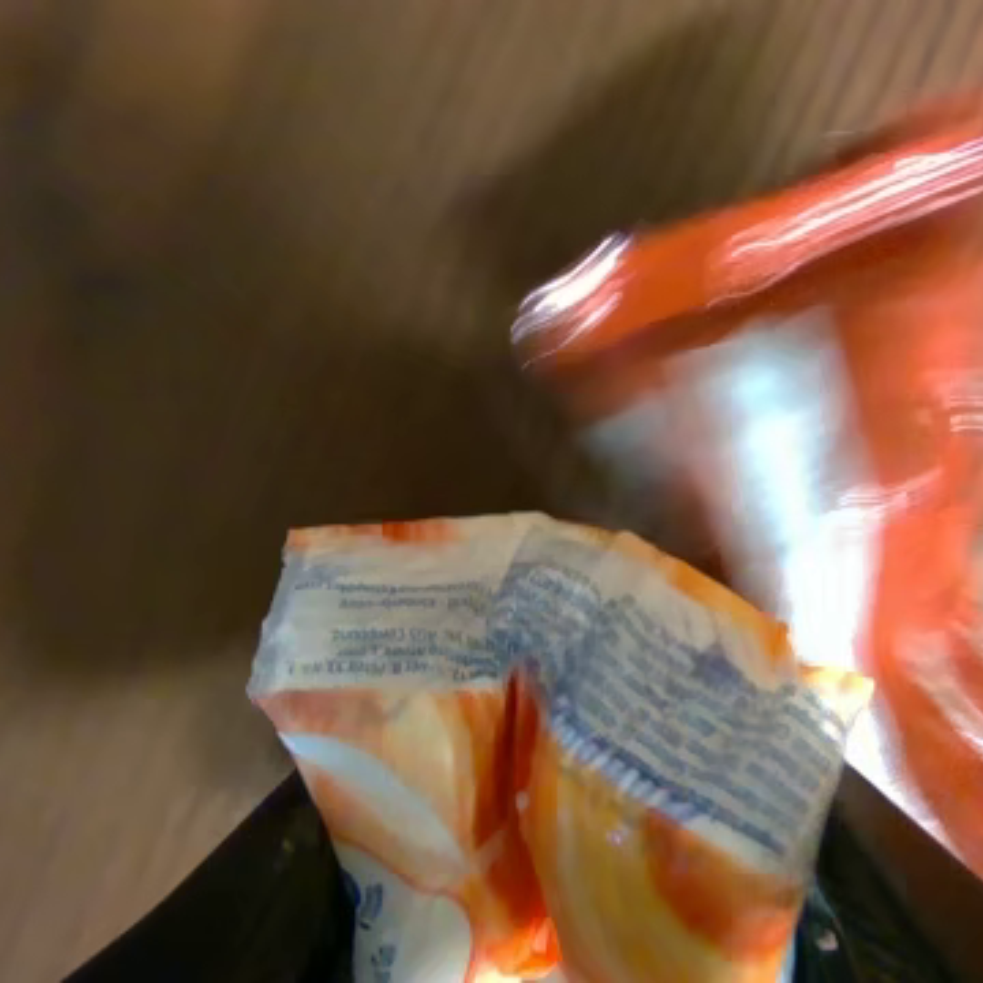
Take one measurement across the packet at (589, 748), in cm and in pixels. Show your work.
Real size ≈ 4.6 cm
Edge pixels: (288, 748), (842, 748)
Size in the image = 842 - 288 = 554 px
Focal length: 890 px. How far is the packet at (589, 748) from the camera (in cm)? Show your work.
Distance from the camera = focal length * real size / size in the image = 890 * 4.6 / 554 = 7.4 cm
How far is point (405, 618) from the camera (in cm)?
7.8
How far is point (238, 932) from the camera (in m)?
0.06
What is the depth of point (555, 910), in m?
0.07
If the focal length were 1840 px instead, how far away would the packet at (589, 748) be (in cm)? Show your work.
Distance from the camera = focal length * real size / size in the image = 1840 * 4.6 / 554 = 15.3 cm
